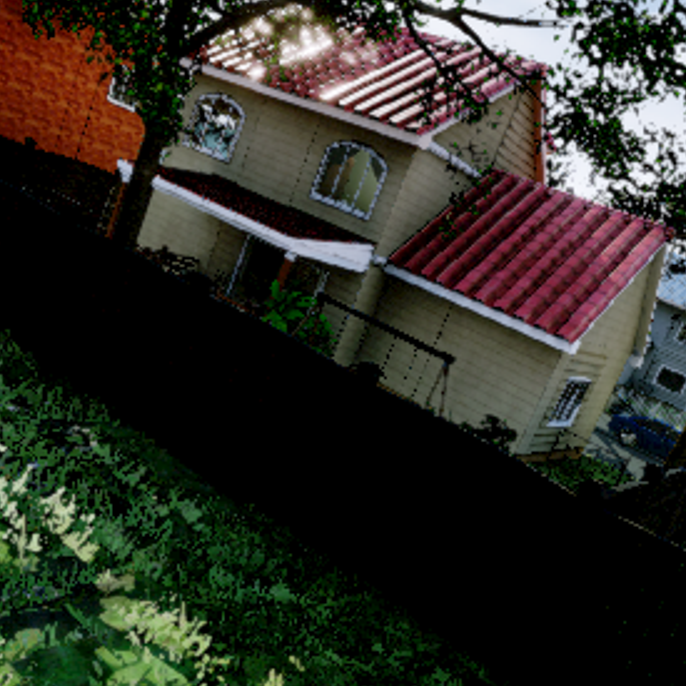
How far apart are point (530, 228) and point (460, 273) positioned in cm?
238

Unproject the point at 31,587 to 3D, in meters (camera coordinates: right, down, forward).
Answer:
(-2.74, 2.16, 6.88)

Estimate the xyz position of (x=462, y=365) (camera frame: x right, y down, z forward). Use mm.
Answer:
(2949, 601, 19557)

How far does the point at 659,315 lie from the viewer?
168ft

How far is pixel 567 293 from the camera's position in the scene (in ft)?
61.3

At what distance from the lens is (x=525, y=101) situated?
2269 centimetres

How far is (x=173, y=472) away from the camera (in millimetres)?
10810

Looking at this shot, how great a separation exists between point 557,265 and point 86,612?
15260 mm

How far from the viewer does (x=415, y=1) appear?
38.8 ft

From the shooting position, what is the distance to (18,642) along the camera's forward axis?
6.35 m

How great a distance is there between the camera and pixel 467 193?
21960 mm

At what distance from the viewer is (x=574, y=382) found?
69.4ft

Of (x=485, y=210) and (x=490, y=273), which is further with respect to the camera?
(x=485, y=210)

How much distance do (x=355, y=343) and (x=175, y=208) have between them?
7074mm

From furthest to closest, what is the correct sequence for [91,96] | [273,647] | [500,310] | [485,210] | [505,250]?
1. [91,96]
2. [485,210]
3. [505,250]
4. [500,310]
5. [273,647]

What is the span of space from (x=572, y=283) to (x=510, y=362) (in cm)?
242

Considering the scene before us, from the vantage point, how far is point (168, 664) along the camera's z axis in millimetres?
6784

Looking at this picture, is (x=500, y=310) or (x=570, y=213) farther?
(x=570, y=213)

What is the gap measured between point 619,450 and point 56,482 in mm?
23572

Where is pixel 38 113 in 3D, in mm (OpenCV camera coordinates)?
(-10889, -8131, 29287)

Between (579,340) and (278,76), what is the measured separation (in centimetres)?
1048

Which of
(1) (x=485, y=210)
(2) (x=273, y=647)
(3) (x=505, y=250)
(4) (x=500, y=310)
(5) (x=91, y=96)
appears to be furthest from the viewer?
(5) (x=91, y=96)

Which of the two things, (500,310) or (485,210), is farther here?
(485,210)
